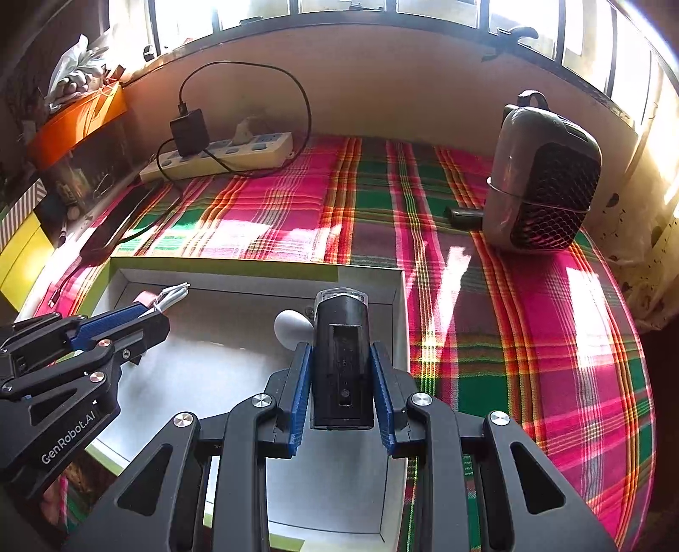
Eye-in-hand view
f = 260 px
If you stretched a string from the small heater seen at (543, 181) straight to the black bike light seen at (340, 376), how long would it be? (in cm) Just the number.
19.1
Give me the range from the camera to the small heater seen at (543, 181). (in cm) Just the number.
13.6
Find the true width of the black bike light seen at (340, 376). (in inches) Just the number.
0.9
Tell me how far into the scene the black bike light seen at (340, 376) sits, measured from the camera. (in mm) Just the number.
101
